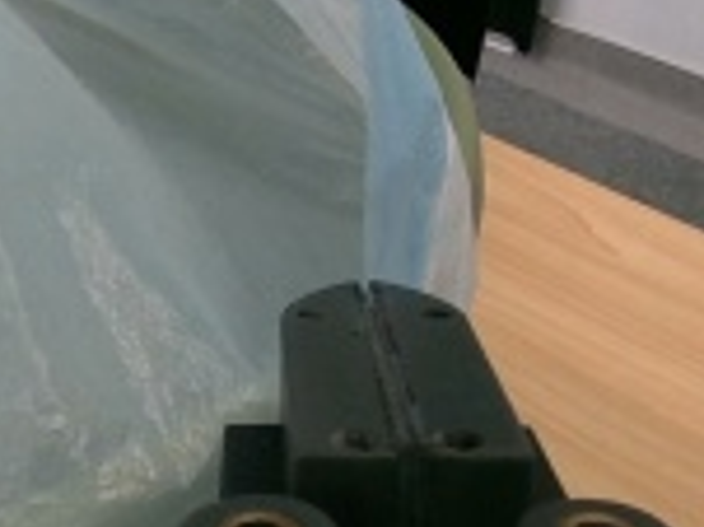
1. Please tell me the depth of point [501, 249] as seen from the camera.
~48.2 cm
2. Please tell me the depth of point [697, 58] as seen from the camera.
~185.5 cm
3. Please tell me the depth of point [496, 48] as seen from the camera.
~210.2 cm
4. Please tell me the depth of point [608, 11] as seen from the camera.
~192.8 cm
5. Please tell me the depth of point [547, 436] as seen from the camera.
~38.5 cm
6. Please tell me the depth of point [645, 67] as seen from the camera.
~191.5 cm
